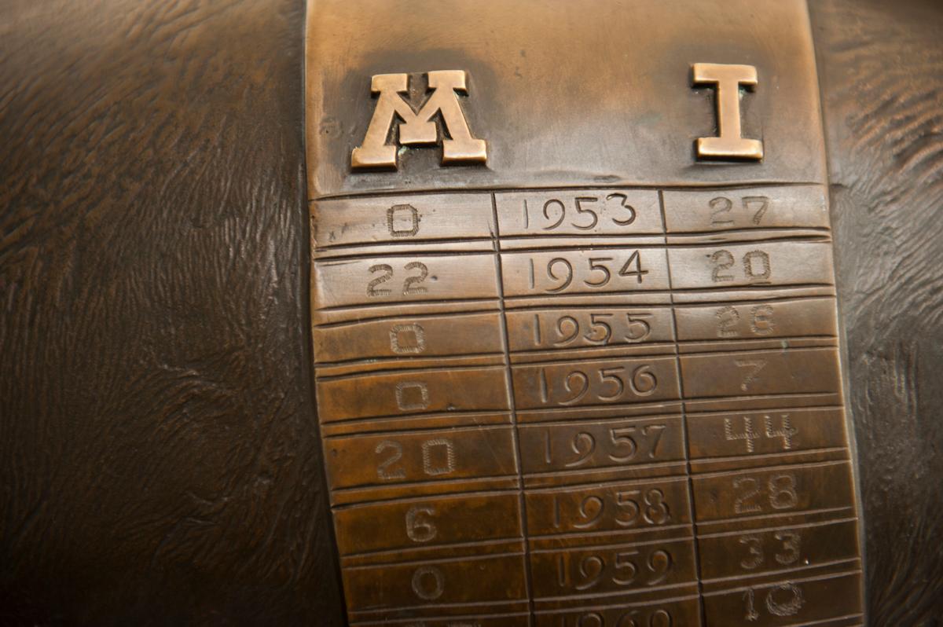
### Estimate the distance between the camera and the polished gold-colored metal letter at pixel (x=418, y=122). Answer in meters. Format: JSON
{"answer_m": 0.150}

